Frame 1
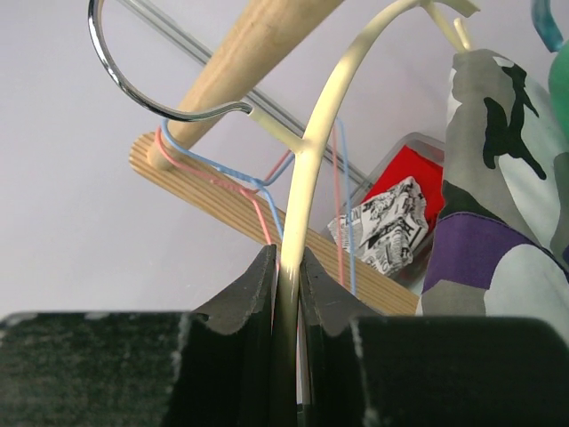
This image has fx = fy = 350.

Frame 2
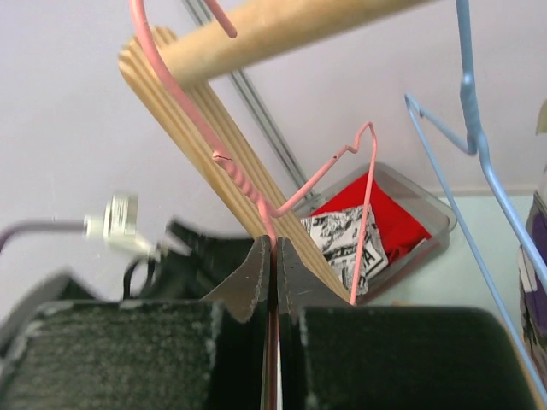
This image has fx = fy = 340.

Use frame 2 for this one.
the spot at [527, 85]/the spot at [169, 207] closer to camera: the spot at [527, 85]
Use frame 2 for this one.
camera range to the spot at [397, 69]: 62.5 centimeters
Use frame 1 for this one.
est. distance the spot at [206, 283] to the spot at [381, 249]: 39.2 centimeters
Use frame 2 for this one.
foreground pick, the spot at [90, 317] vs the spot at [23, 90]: the spot at [90, 317]
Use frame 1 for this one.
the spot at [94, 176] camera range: 69.3 centimeters
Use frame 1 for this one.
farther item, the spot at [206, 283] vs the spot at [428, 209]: the spot at [206, 283]
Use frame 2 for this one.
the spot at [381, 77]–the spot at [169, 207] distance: 49.7 centimeters
